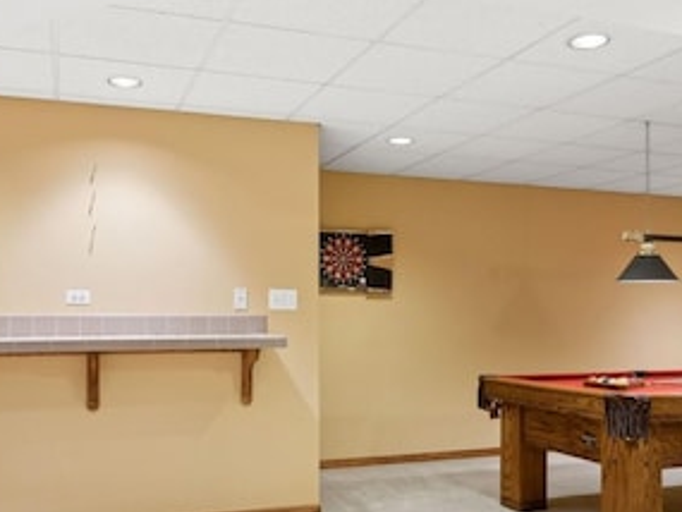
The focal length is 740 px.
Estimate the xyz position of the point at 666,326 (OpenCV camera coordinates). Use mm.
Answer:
(3348, 737, 7567)

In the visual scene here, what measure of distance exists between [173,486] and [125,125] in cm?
218

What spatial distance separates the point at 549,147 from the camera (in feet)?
17.9

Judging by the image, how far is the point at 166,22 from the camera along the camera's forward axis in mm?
3217

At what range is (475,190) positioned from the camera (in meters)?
6.89

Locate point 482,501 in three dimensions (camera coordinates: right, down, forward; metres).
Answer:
(0.98, 1.72, 5.07)

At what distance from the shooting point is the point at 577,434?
170 inches

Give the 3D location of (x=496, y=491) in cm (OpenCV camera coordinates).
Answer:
(114, 174, 535)

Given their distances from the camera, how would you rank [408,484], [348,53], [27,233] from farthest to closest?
[408,484]
[27,233]
[348,53]

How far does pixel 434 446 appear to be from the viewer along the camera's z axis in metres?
6.61

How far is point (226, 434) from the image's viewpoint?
4.51 metres

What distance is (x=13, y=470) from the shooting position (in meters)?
4.10

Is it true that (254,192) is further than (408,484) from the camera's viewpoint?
No

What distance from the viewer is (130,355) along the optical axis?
14.3ft

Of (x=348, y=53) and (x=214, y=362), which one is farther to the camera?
(x=214, y=362)

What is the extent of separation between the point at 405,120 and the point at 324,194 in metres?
1.77

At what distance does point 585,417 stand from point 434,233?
2.82m

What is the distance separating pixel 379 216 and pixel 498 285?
1.36 m

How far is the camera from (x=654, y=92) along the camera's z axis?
4.11 m

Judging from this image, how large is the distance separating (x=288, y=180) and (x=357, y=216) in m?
1.75

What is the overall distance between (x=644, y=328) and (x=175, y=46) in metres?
5.80

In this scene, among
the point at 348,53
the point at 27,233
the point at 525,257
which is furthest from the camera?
the point at 525,257

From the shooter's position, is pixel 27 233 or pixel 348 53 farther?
pixel 27 233
